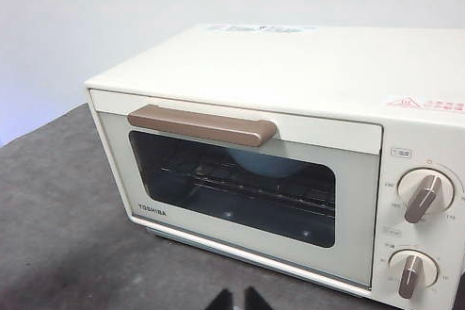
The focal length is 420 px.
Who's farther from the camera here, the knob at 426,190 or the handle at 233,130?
the handle
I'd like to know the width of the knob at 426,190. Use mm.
about 33 millimetres
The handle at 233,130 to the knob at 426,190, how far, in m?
about 0.143 metres
